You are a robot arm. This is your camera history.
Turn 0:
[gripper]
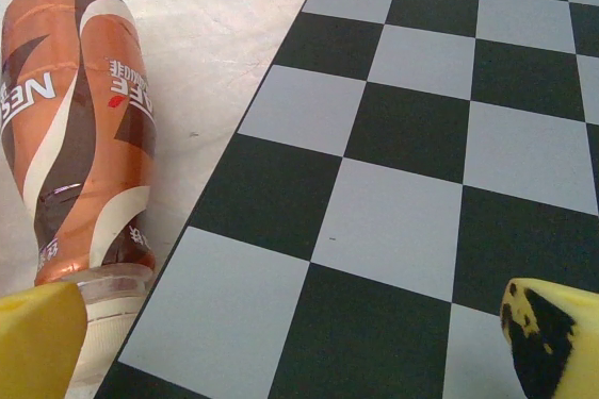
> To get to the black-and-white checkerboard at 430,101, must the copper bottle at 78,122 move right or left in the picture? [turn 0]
Right
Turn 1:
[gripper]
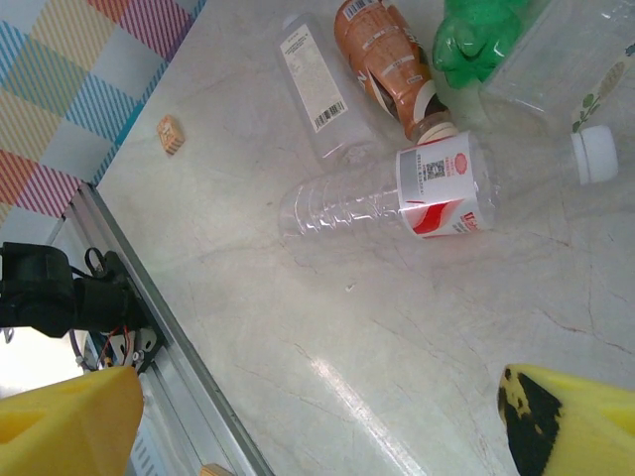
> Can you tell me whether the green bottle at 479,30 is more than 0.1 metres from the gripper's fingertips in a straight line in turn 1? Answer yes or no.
Yes
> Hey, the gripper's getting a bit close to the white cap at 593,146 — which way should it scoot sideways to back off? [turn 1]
Left
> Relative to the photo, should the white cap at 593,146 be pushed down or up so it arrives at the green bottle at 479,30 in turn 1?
Up
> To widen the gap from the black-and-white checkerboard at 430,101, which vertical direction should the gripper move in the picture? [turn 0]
Down
